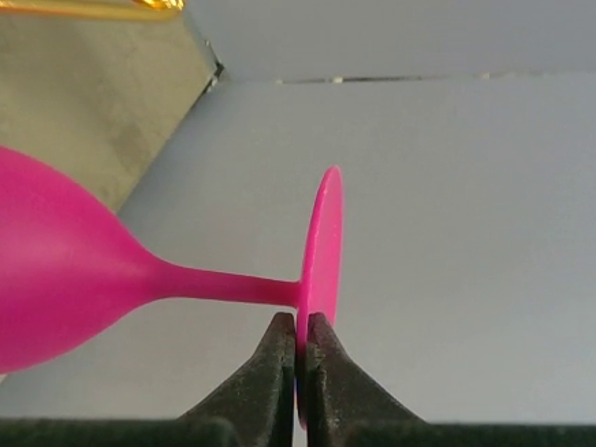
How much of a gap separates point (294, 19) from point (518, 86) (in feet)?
0.789

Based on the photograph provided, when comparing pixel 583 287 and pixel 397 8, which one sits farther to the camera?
pixel 397 8

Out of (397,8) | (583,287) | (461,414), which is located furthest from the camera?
(397,8)

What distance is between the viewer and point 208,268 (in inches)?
19.45

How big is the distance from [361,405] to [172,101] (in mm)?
548

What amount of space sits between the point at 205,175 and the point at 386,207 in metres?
0.206

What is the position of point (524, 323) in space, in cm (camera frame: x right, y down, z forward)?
(16.0, 7.0, 37.3)

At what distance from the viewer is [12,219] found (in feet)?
0.478

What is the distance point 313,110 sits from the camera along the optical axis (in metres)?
0.604

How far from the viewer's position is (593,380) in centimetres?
33.4

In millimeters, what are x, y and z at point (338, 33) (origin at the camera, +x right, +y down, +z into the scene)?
(43, -200, 576)

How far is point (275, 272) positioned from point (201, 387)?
11.6 centimetres

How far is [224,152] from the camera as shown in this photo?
59.7 cm

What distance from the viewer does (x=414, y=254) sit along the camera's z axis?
438 mm

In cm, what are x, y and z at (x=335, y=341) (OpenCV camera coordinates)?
(0.8, 2.5, 11.3)

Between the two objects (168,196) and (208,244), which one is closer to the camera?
(208,244)

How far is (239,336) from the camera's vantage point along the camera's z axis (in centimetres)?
43.6

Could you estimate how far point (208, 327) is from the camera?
0.451 meters

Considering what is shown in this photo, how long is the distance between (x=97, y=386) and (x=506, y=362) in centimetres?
32.4

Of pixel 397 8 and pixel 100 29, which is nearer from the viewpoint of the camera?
pixel 100 29

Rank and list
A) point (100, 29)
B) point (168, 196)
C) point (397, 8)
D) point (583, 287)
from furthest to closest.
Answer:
point (168, 196)
point (397, 8)
point (100, 29)
point (583, 287)

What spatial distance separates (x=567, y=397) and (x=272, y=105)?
0.435m

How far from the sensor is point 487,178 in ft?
1.532
